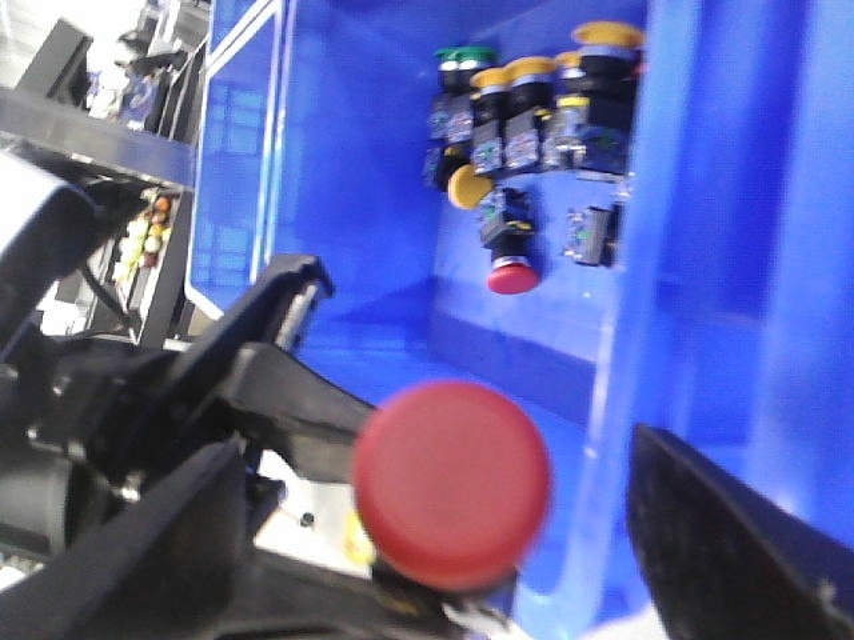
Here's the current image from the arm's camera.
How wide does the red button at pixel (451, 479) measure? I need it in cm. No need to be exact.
About 4 centimeters

